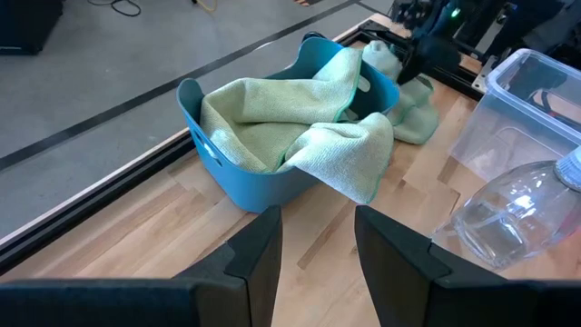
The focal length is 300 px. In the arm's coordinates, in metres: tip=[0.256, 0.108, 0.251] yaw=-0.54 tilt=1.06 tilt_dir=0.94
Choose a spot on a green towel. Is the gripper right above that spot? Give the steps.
Green towel: pixel (269, 118)
Going straight down, the gripper lands: below the image
Offset right in the image ≈ -0.014 m
Offset up in the image ≈ 0.283 m
Image right, in the arm's axes = (cos(yaw), sin(yaw)) = (cos(-0.54), sin(-0.54)) = (0.858, -0.514)
Image up, in the arm's axes = (-sin(yaw), cos(yaw)) = (0.514, 0.858)
Move = offset right × image right + offset up × image up = -0.014 × (0.858, -0.514) + 0.283 × (0.514, 0.858) = (0.133, 0.250) m
New position = tip + move = (0.256, 0.108) + (0.133, 0.250) = (0.389, 0.358) m
Length of the move = √(0.133² + 0.250²) = 0.283 m
Lined up (within 0.02 m)? 0.283 ≥ 0.02, so no
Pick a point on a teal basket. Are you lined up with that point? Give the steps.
Teal basket: pixel (257, 191)
Going straight down, the gripper lands: below the image
Offset right in the image ≈ -0.023 m
Offset up in the image ≈ 0.137 m
Image right, in the arm's axes = (cos(yaw), sin(yaw)) = (cos(-0.54), sin(-0.54)) = (0.858, -0.514)
Image up, in the arm's axes = (-sin(yaw), cos(yaw)) = (0.514, 0.858)
Move = offset right × image right + offset up × image up = -0.023 × (0.858, -0.514) + 0.137 × (0.514, 0.858) = (0.051, 0.129) m
New position = tip + move = (0.256, 0.108) + (0.051, 0.129) = (0.307, 0.237) m
Length of the move = √(0.051² + 0.129²) = 0.139 m
Lined up (within 0.02 m)? 0.139 ≥ 0.02, so no
